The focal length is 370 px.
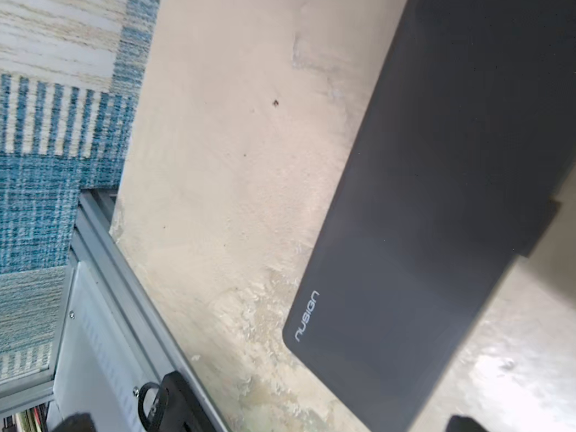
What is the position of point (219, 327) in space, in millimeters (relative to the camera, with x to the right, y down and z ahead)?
(-50, 74, 259)

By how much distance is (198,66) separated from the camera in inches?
10.08

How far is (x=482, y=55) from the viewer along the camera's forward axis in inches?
5.63

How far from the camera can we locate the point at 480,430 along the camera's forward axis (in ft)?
0.28

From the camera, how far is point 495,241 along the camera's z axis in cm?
14.5

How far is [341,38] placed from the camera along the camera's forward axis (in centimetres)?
18.3

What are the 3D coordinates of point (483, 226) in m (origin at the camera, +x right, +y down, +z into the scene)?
(0.075, 0.004, 0.147)

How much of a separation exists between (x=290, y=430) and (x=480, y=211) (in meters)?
0.16

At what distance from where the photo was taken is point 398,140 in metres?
0.17

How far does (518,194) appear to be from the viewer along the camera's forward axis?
13.9 cm

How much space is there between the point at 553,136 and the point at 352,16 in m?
0.10

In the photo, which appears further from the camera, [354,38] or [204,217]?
[204,217]

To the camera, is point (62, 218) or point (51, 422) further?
point (51, 422)

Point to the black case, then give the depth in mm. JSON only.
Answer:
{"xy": [461, 160], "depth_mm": 150}

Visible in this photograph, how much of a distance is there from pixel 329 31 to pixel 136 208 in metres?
0.22

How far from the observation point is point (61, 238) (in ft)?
1.35

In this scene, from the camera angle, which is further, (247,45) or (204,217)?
(204,217)

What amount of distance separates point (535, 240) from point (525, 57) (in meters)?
0.06
